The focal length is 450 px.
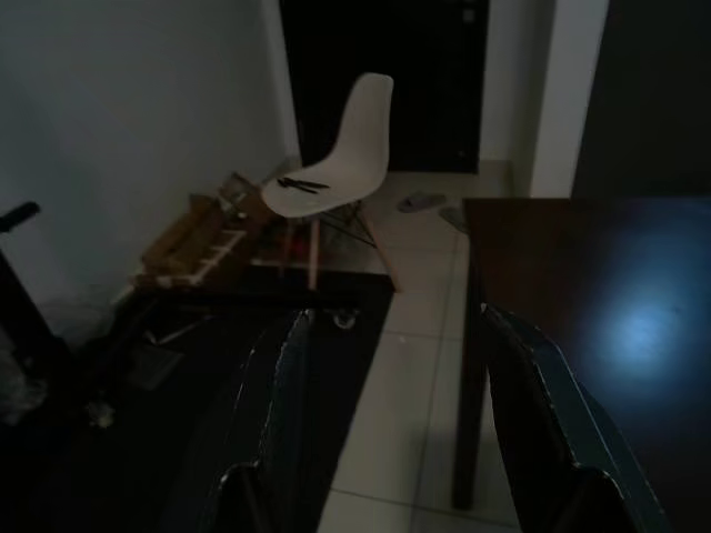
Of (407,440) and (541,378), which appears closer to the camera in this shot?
(541,378)

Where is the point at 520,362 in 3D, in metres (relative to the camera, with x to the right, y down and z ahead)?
(0.030, 0.018, 0.085)

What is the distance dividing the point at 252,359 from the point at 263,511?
0.027m

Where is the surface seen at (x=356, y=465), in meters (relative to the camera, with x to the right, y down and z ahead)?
(-0.008, 0.423, 0.951)

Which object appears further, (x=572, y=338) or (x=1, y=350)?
(x=1, y=350)

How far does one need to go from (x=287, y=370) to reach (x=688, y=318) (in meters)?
0.416

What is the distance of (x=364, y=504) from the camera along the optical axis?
88.7cm

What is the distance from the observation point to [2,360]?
0.918 m

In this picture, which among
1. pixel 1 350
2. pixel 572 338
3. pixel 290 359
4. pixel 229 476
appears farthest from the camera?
pixel 1 350

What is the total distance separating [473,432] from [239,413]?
2.453 feet

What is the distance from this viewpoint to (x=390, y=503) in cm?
88.3

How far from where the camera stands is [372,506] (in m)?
0.881

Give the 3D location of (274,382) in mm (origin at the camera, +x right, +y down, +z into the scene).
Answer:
(-15, 20, 79)

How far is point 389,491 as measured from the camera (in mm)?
901

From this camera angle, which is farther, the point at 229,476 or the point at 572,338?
the point at 572,338

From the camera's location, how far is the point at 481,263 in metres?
0.477

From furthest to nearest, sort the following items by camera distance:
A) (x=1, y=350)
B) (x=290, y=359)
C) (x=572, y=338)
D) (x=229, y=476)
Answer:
(x=1, y=350)
(x=572, y=338)
(x=290, y=359)
(x=229, y=476)

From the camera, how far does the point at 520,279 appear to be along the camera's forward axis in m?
0.445

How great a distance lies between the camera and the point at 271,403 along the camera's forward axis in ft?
0.246

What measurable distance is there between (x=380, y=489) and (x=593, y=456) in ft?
3.091

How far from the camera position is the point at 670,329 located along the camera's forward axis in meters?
0.373
